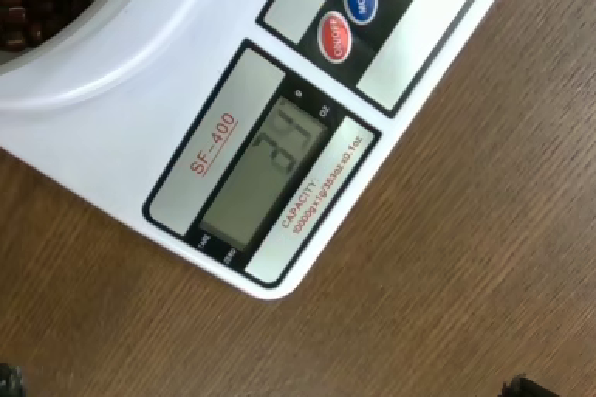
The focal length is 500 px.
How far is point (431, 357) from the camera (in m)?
0.21
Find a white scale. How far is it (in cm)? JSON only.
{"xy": [215, 112], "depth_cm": 16.5}
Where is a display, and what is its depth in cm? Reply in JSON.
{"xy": [288, 137], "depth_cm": 17.0}
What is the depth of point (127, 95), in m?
0.16
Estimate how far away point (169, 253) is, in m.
0.20
